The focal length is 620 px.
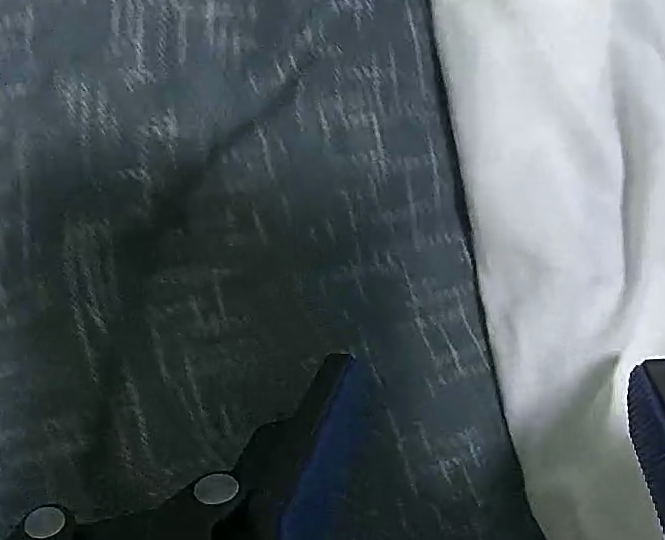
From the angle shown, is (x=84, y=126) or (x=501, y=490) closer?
(x=84, y=126)

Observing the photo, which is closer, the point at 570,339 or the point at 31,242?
the point at 31,242

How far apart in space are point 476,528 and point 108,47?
5.24 inches

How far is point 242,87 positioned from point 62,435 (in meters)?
0.08

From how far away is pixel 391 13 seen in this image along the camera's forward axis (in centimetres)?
13.6

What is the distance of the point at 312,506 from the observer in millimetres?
88

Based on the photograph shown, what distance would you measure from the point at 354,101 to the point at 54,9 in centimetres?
7.0

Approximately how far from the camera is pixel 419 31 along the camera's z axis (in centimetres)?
13.8

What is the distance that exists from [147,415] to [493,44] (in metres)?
0.11

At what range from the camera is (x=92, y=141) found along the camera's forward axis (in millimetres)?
115

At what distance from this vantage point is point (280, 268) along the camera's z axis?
0.13 metres

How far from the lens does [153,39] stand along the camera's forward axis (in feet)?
0.39

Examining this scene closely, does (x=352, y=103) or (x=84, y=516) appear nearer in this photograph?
(x=84, y=516)

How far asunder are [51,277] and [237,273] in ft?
0.12

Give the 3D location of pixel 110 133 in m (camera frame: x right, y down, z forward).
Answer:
(-0.046, -0.025, 0.116)

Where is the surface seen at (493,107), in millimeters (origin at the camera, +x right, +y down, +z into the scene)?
(36, -37, 132)

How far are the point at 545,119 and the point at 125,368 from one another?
0.347 feet

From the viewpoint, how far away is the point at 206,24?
0.403 ft

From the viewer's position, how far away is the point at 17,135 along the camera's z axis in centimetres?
10.9

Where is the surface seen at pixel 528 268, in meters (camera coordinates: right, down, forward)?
(0.044, 0.000, 0.133)

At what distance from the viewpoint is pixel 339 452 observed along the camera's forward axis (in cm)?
10.2
